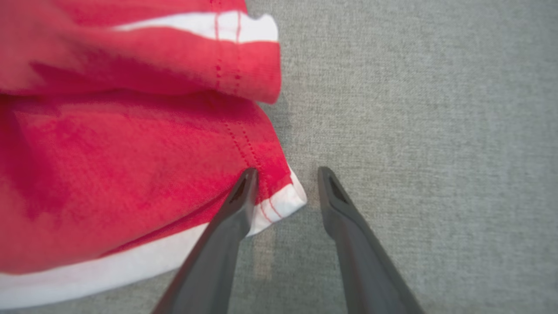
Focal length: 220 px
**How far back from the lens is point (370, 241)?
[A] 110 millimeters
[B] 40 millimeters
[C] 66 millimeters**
[C] 66 millimeters

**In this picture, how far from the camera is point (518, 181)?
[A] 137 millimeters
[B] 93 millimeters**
[B] 93 millimeters

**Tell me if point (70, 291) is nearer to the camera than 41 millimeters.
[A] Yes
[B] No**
[B] No

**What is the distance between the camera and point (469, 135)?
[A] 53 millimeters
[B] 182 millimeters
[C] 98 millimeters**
[C] 98 millimeters

